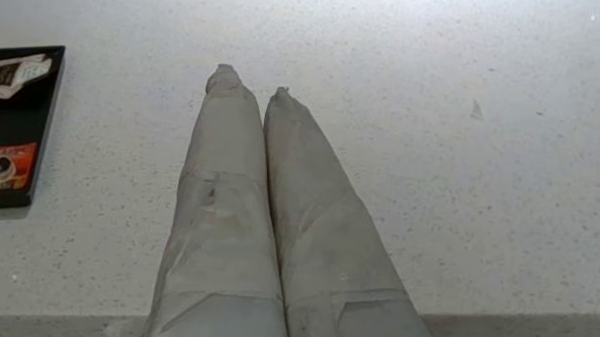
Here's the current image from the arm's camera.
Does the point at (290,4) fall at a range of less than 20 in from the camera? -> no
Camera distance of the point at (491,237)? Give it in inches. Number only. -> 18.2
How far is the point at (569,94) from where the picture was taken? Give it in inches. Number only. -> 24.8
What is the depth value of the point at (513,260)? Give it in inches. Number only. -> 17.6
Tell me how far into the scene the point at (50,209) sits, measured from the camera. Give it in inches. Number only. -> 17.7
Depth check: which is nearer the camera, the point at (439,223) or the point at (548,15)? -> point at (439,223)
how far between the point at (439,223) and the point at (548,15)
Give it in inches. Number only. -> 16.4
